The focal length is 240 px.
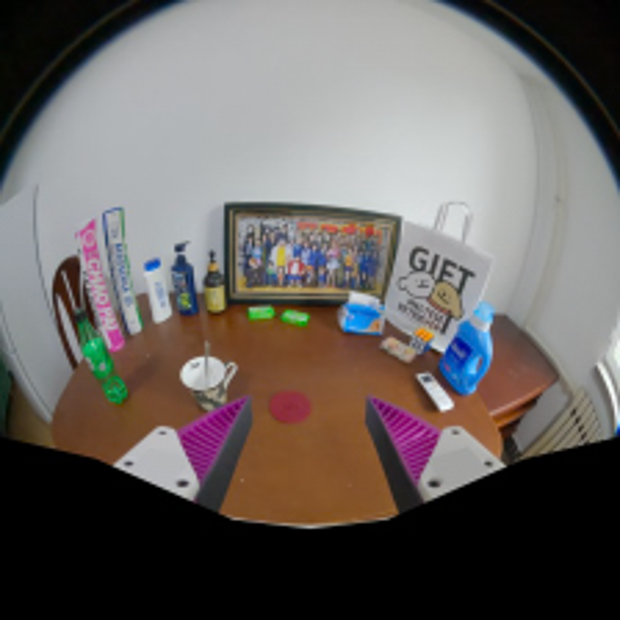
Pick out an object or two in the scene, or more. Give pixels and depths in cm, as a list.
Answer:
- blue-and-yellow bottle (184, 292): 69.7 cm
- blue bowl (361, 314): 73.9 cm
- white GIFT bag (441, 286): 64.1 cm
- cup (206, 369): 46.7 cm
- blue bottle (469, 350): 51.9 cm
- round wooden table (319, 458): 39.4 cm

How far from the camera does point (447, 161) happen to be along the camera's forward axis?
0.724m

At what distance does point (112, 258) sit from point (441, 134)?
1223 mm

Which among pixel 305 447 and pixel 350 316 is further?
pixel 350 316

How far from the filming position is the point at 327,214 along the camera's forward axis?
76.5 cm

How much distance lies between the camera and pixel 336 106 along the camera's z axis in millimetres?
597

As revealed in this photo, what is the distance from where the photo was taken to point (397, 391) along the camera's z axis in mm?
555

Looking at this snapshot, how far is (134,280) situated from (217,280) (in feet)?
1.517

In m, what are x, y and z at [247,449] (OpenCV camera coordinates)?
(-0.119, 0.268, 0.394)

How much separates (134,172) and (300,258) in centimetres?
73.5

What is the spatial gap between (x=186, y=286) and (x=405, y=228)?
707 mm

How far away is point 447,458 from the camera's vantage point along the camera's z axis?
0.072 m

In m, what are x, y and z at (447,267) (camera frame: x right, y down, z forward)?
(0.394, -0.122, 0.613)

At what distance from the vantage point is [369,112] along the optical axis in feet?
2.009

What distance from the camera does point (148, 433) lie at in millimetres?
368

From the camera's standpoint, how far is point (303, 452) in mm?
404

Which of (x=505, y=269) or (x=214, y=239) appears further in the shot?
(x=505, y=269)

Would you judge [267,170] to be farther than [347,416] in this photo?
Yes
